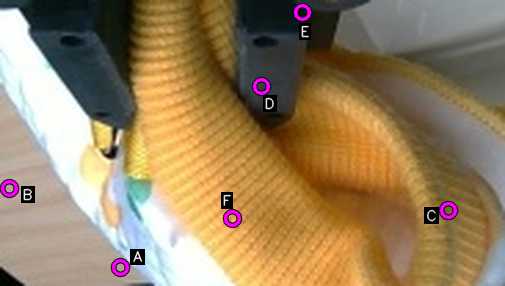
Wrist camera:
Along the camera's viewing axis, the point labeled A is 0.593 meters out.
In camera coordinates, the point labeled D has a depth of 0.089 meters.
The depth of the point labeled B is 0.529 meters.
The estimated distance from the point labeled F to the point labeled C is 0.033 meters.
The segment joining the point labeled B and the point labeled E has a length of 0.508 meters.
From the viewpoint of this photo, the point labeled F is 0.091 meters away.
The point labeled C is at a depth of 0.093 meters.
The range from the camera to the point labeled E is 0.075 meters.
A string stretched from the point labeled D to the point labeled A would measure 0.537 meters.
